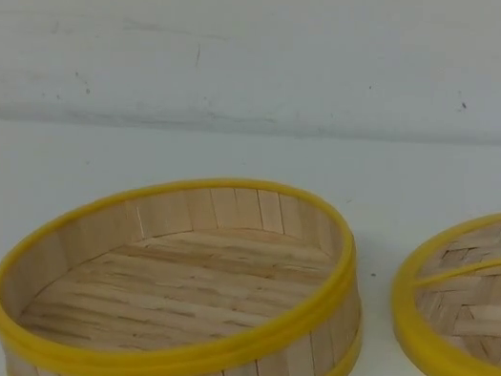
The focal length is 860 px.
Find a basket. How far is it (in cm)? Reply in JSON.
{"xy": [175, 299], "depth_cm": 55.5}
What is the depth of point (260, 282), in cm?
56.3
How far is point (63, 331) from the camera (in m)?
0.528
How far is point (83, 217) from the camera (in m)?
0.595
